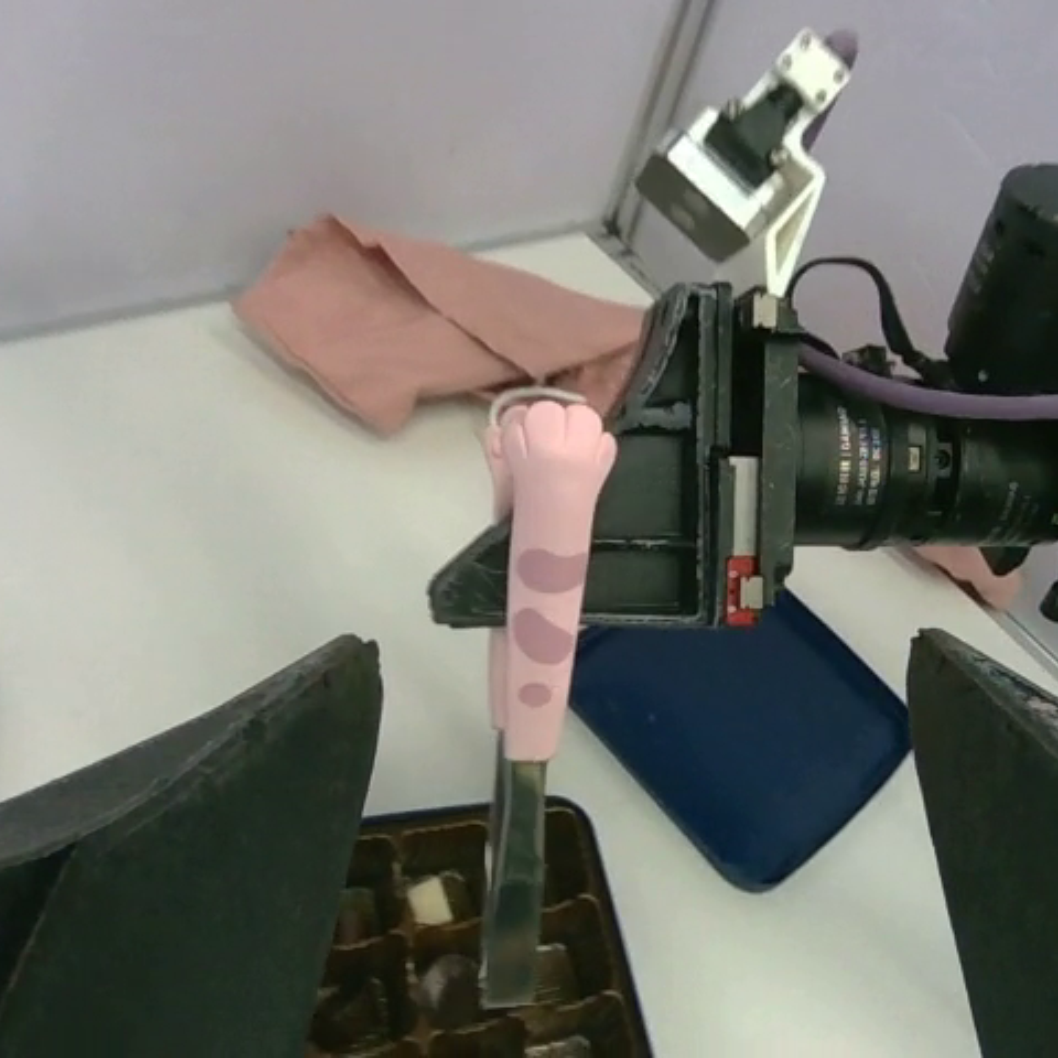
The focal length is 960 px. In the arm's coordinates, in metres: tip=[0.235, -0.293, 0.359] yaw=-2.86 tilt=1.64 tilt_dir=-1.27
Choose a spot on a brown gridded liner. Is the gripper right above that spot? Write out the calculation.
Brown gridded liner: pixel (395, 1008)
Going straight down, the gripper lands: below the picture
Offset right in the picture ≈ -0.008 m
Offset up in the picture ≈ 0.040 m
Picture right, in the arm's axes = (cos(yaw), sin(yaw)) = (cos(-2.86), sin(-2.86)) = (-0.961, -0.278)
Picture up, in the arm's axes = (-sin(yaw), cos(yaw)) = (0.278, -0.961)
Move = offset right × picture right + offset up × picture up = -0.008 × (-0.961, -0.278) + 0.040 × (0.278, -0.961) = (0.019, -0.036) m
Target = tip + move = (0.235, -0.293) + (0.019, -0.036) = (0.254, -0.329) m
Distance to move = √(0.019² + (-0.036)²) = 0.041 m
Lined up (within 0.02 m)? 0.041 ≥ 0.02, so no
